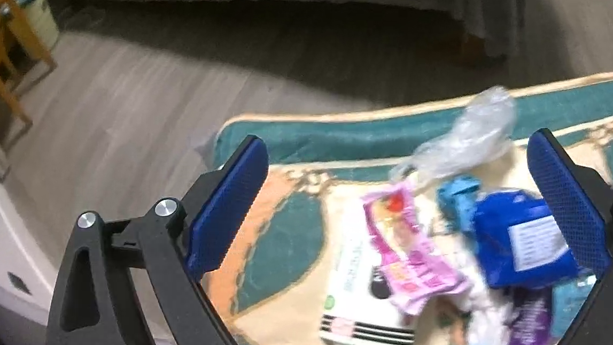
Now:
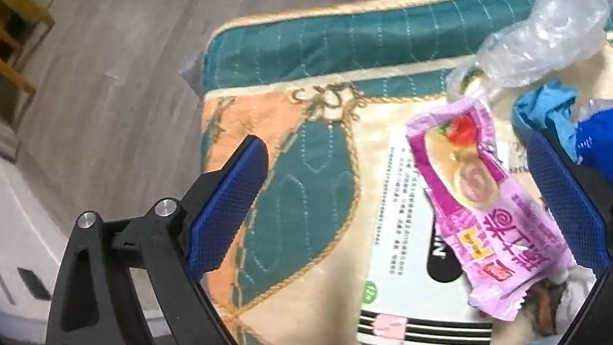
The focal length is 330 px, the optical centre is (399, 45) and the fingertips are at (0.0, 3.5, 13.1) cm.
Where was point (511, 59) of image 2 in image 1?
[433, 160]
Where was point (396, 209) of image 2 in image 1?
[351, 250]
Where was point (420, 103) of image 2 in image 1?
[373, 186]
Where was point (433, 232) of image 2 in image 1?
[374, 265]
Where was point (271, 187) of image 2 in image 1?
[266, 233]
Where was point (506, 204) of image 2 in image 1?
[419, 248]
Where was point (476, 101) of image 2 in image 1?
[404, 186]
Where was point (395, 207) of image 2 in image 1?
[350, 249]
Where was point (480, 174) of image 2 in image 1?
[403, 229]
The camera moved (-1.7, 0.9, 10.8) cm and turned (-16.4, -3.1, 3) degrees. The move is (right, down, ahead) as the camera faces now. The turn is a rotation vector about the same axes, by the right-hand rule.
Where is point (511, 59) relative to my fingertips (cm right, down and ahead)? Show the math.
Match in image 1: (433, 160)
Lens distortion: small
Corrected for the turn = (433, 160) rotated by (16.4, 3.1, -3) degrees = (452, 59)
Disparity in x = 452 - 511 = -59 px
Pixels from centre = 452 - 399 = 53 px
Depth = (focal length · move right - pixels from centre · move ahead) / disparity = (330 · (-1.7) - 53 · 10.8) / (-59) = (-561 - 572.4) / (-59) = -1133.4 / (-59) = 19.2 cm
Right of the camera ≈ 6.8 cm
Down from the camera ≈ 0.8 cm
From the fingertips = (right, down, depth) - fingertips = (6.8, 0.8, 19.2) - (0.0, 3.5, 13.1) = (6.8, -2.7, 6.1) cm
Between the fingers? no
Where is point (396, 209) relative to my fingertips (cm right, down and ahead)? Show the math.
Match in image 1: (351, 250)
Lens distortion: too large to triangulate
Depth ≈ 16.0 cm
Right of the camera ≈ -0.1 cm
Down from the camera ≈ 8.7 cm
From the fingertips = (right, down, depth) - fingertips = (-0.1, 8.7, 16.0) - (0.0, 3.5, 13.1) = (-0.1, 5.2, 2.9) cm
Between the fingers? no
